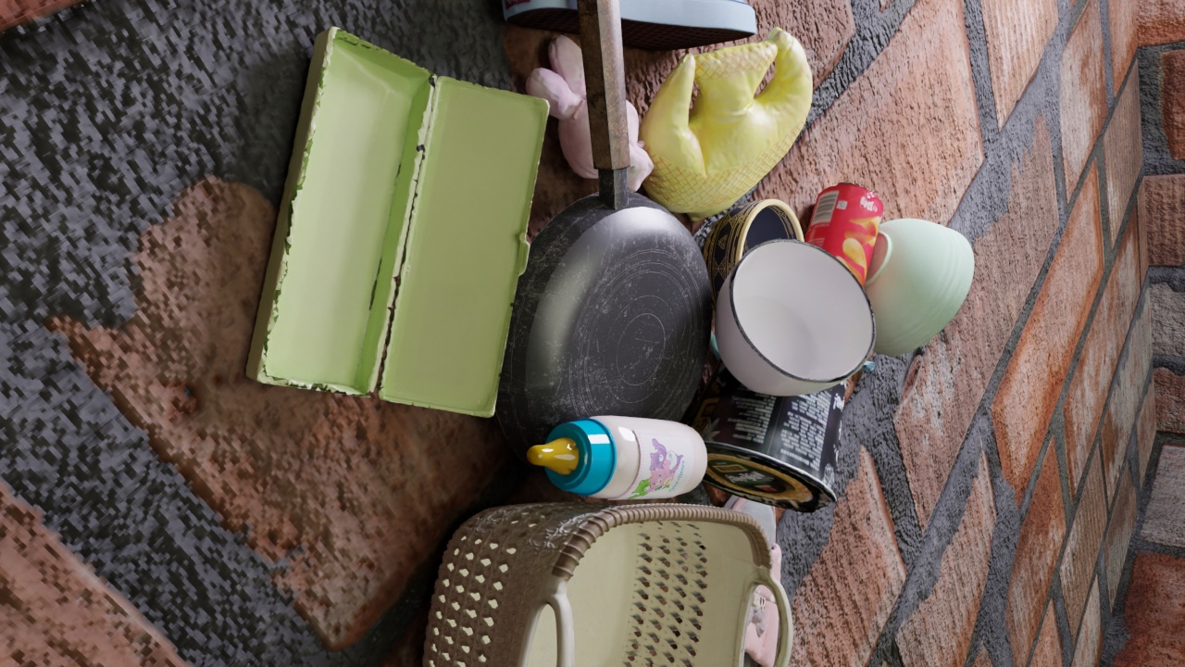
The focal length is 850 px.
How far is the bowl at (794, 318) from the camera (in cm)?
62.7
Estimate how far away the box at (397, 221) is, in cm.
46.4
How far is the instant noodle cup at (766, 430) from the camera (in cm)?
70.0
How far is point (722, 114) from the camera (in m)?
0.63
